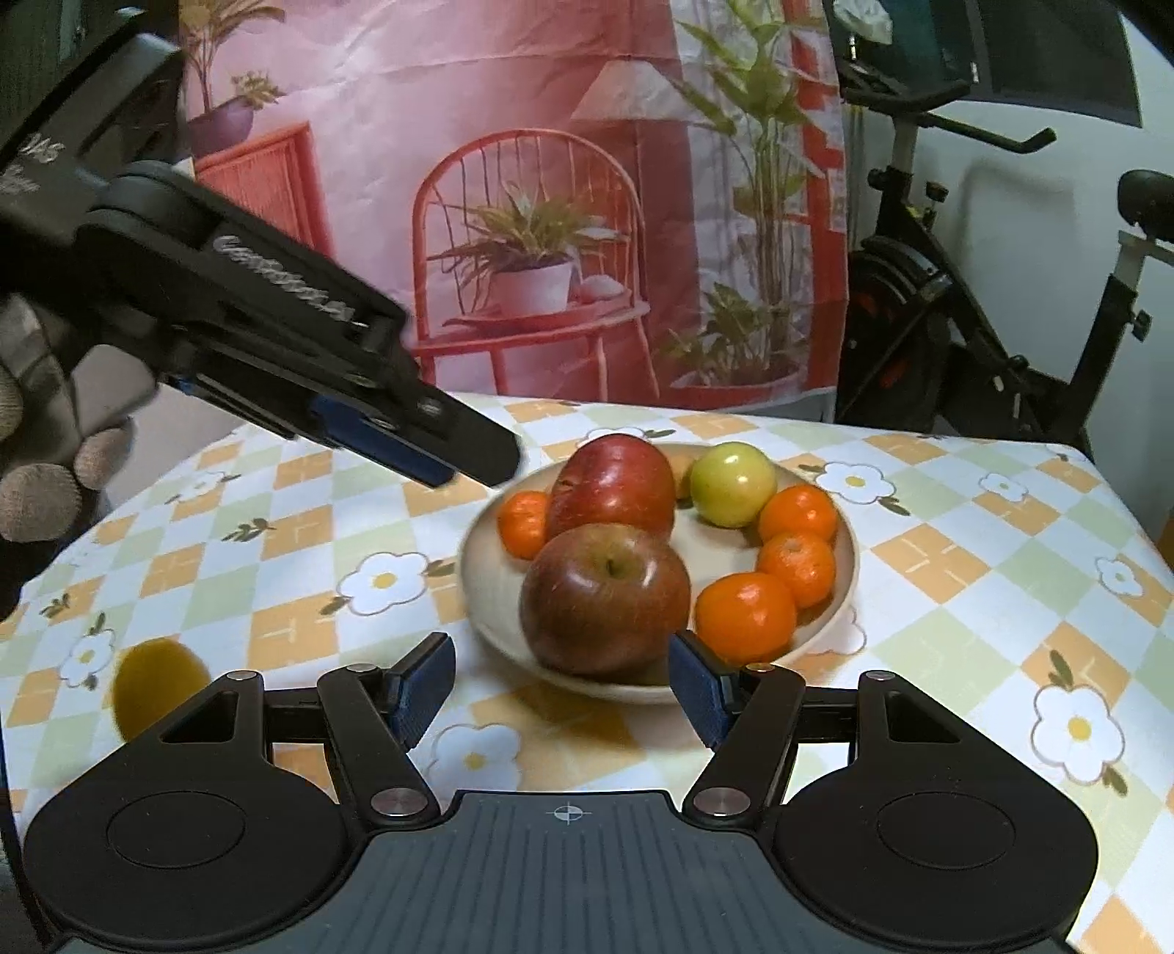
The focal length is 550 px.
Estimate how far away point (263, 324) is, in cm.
9.5
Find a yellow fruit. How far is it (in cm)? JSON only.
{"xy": [161, 674], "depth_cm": 18.2}
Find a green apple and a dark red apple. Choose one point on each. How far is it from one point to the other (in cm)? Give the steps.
Green apple: pixel (735, 478), depth ≈ 27.3 cm
Dark red apple: pixel (605, 591), depth ≈ 19.0 cm
Difference in the image plane ≈ 8.7 cm
Depth difference = 27.3 - 19.0 = 8.3 cm
Total distance = √(difference in the image plane² + depth difference²) = √(8.7² + 8.3²) = 12.0 cm
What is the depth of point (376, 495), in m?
0.388
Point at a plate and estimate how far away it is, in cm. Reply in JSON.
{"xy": [491, 574], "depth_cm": 27.6}
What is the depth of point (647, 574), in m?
0.193
